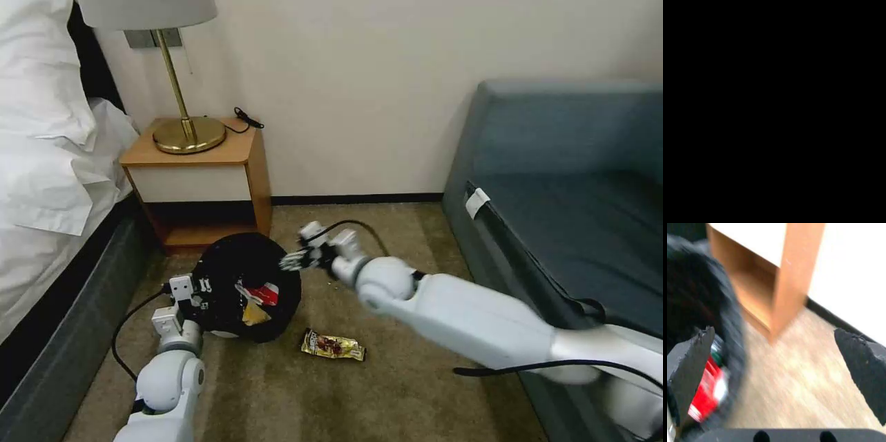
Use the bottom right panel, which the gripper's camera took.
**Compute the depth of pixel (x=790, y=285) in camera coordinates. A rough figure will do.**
60 cm

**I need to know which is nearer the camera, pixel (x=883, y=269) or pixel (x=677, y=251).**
Pixel (x=677, y=251)

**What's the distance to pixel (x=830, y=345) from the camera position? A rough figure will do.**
73 cm

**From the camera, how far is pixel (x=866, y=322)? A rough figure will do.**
72 cm

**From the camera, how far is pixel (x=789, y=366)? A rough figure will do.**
62 cm

